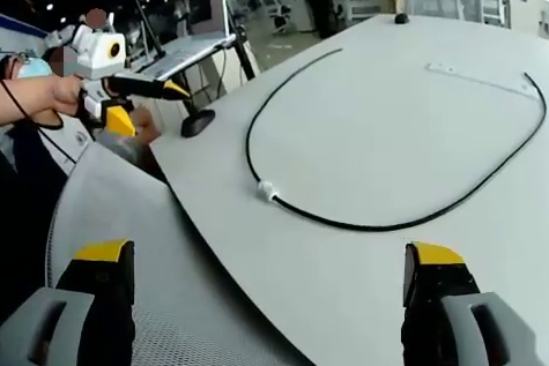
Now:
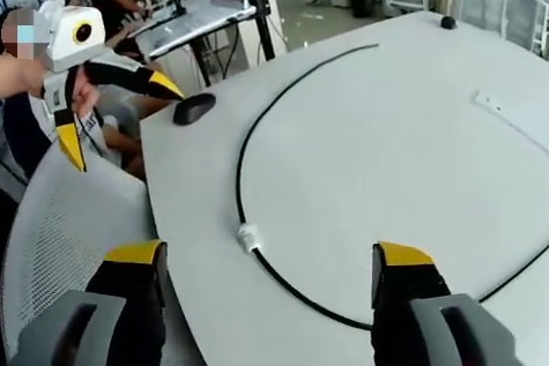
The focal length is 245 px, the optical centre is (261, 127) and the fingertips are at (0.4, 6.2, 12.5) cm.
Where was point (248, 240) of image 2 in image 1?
[267, 191]
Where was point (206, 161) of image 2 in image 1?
[218, 154]
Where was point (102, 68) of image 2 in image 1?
[124, 81]
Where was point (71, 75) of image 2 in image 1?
[102, 84]
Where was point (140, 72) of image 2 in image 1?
[155, 82]
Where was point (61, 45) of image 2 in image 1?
[99, 57]
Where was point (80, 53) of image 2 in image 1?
[110, 67]
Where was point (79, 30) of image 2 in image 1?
[112, 47]
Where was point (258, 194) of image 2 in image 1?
[269, 166]
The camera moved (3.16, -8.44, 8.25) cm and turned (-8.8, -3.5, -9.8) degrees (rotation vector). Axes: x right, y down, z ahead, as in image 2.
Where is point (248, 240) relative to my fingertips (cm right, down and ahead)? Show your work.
In image 1: (267, 191)
Lens distortion: too large to triangulate
Depth by eye ≈ 24.8 cm
Right of the camera ≈ -1.5 cm
Down from the camera ≈ 12.4 cm
From the fingertips = (right, down, depth) - fingertips = (-1.5, 12.4, 24.8) - (0.4, 6.2, 12.5) = (-1.9, 6.2, 12.3) cm
Between the fingers? no
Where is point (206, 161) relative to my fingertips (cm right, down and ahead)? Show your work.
In image 1: (218, 154)
Lens distortion: small
Corrected for the turn = (218, 154) rotated by (8.8, 3.5, 9.8) degrees = (233, 110)
Parallax in y = 110 - 161 = -51 px
Pixels from centre = 110 - 127 = -17 px
Depth = (focal length * move down - pixels from centre * move ahead) / parallax = (245 * (-8.44) - (-17) * 8.25) / (-51) = (-2067.8 - (-140.25)) / (-51) = -1927.55 / (-51) = 37.8 cm
Right of the camera ≈ -8.7 cm
Down from the camera ≈ 5.3 cm
From the fingertips = (right, down, depth) - fingertips = (-8.7, 5.3, 37.8) - (0.4, 6.2, 12.5) = (-9.1, -0.9, 25.3) cm
Between the fingers? no
